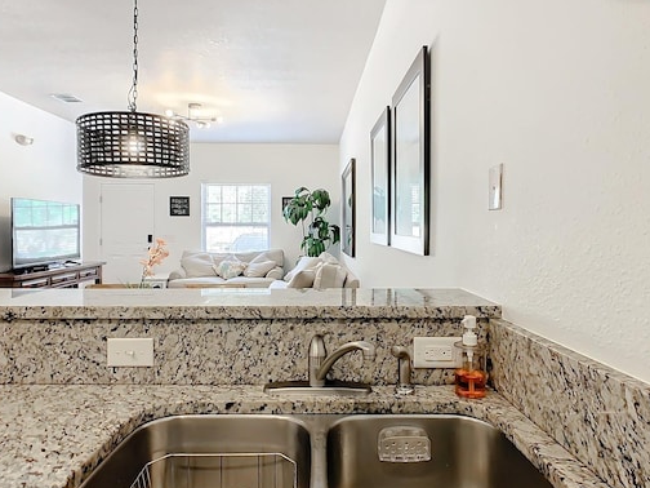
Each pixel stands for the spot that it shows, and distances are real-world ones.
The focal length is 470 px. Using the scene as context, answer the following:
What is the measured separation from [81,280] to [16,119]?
210cm

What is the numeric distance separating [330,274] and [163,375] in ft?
9.51

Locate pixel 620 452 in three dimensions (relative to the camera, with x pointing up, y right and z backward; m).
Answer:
(-0.31, 0.43, -0.69)

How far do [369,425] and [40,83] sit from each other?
5175 millimetres

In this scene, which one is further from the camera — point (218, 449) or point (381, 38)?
point (381, 38)

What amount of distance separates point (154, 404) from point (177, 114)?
5.21 metres

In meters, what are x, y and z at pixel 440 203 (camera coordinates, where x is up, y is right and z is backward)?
(0.15, 0.44, -1.80)

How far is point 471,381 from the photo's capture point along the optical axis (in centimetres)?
108

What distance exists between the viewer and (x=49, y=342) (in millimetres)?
1131

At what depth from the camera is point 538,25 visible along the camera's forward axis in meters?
1.05

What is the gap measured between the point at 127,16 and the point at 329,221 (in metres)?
4.91

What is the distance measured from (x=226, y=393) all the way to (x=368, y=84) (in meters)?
3.37

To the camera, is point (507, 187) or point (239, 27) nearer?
point (507, 187)

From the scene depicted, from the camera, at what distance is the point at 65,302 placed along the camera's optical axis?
118cm

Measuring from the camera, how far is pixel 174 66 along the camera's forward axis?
418cm

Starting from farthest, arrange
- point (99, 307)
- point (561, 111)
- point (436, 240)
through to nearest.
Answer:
point (436, 240) → point (99, 307) → point (561, 111)

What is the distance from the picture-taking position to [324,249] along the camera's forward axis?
23.4ft

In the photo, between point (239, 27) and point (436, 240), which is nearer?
point (436, 240)

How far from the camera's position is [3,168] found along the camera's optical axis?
16.8 feet

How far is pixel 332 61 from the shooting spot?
410cm

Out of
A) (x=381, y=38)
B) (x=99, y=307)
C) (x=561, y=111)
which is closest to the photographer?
(x=561, y=111)

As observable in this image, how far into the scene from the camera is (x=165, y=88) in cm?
479

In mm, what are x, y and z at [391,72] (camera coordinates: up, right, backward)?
(1031, 399, -2858)
